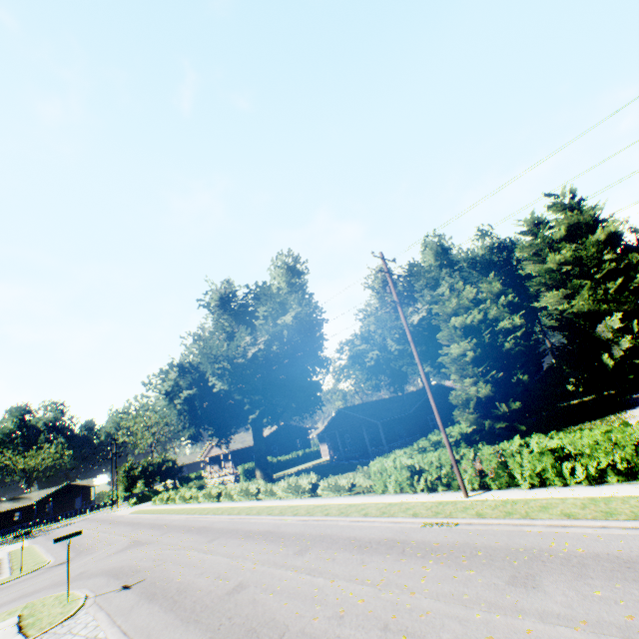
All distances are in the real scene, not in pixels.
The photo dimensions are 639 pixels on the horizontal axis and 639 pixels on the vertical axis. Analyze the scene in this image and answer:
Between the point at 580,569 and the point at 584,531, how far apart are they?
2045mm

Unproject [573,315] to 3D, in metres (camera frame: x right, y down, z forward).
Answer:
(30.17, -0.53, 37.94)

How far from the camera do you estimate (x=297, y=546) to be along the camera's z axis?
510 inches

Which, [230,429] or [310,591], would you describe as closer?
[310,591]

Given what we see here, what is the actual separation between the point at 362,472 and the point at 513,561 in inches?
474

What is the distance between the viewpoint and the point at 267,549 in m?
13.6

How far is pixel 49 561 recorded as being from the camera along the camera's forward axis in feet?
75.6

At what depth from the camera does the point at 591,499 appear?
9.96m

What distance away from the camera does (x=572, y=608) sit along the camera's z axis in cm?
588

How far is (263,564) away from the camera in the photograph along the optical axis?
11984mm

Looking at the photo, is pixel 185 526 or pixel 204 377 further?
pixel 204 377

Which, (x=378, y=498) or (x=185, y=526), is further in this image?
(x=185, y=526)

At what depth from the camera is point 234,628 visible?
8117 mm

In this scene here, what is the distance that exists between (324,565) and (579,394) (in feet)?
160

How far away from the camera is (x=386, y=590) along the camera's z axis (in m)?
8.04

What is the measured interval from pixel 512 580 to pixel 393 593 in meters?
2.73

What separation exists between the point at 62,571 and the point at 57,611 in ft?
31.0

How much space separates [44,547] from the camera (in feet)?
103

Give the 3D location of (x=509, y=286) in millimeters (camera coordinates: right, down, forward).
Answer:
(37802, -6648, 63500)

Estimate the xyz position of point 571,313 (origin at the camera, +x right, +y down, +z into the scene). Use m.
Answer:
(29.98, -0.77, 38.00)

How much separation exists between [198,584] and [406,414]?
27.1 metres

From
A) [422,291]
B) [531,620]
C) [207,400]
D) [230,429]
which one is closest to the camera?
[531,620]

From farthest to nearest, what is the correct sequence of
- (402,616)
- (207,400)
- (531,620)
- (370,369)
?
(370,369) → (207,400) → (402,616) → (531,620)
